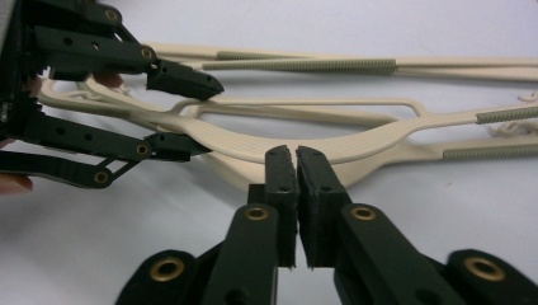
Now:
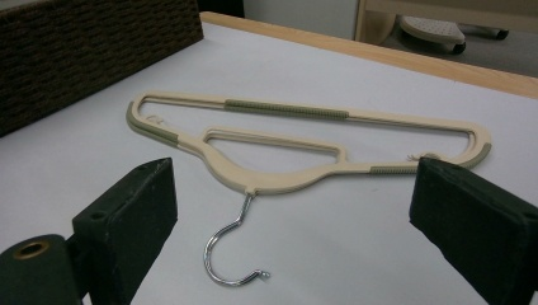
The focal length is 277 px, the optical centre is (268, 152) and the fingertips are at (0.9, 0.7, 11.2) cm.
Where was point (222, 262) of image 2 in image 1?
out of view
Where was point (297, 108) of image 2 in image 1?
[322, 59]
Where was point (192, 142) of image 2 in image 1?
[174, 119]
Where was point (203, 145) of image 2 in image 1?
[194, 121]
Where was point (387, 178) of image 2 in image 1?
[463, 166]
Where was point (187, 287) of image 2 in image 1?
out of view
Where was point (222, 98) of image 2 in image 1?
[212, 49]
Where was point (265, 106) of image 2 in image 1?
[276, 58]
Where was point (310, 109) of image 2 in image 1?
[340, 60]
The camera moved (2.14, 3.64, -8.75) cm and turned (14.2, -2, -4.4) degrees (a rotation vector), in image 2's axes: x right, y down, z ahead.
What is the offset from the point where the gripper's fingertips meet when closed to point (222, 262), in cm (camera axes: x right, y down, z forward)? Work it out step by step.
Match in image 1: out of view, so can't triangulate
Depth ~ 20.9 cm
Right of the camera = (x - centre x) * depth / focal length = (222 - 268) * 20.9 / 277 = -3.5 cm
Down from the camera = (y - centre y) * depth / focal length = (262 - 152) * 20.9 / 277 = 8.3 cm
From the fingertips = (right, down, depth) - fingertips = (-3.5, 8.3, 20.9) - (0.9, 0.7, 11.2) = (-4.4, 7.6, 9.7) cm
Would closing now pinch that exact spot? no
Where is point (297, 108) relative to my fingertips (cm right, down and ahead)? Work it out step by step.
Match in image 1: (322, 59)
Lens distortion: small
With the camera's turn undone = (322, 59) rotated by (-14.2, 2, 4.4) degrees = (333, 135)
Disparity in x = 333 - 297 = 36 px
Pixels from centre = 333 - 268 = 65 px
Depth = (focal length * move right - pixels from centre * move ahead) / disparity = (277 * 2.14 - 65 * (-8.75)) / 36 = (592.78 - (-568.75)) / 36 = 1161.53 / 36 = 32.3 cm
Right of the camera = (x - centre x) * depth / focal length = (297 - 268) * 32.3 / 277 = 3.4 cm
Down from the camera = (y - centre y) * depth / focal length = (108 - 152) * 32.3 / 277 = -5.1 cm
From the fingertips = (right, down, depth) - fingertips = (3.4, -5.1, 32.3) - (0.9, 0.7, 11.2) = (2.5, -5.8, 21.1) cm
Would closing now pinch that exact spot? no
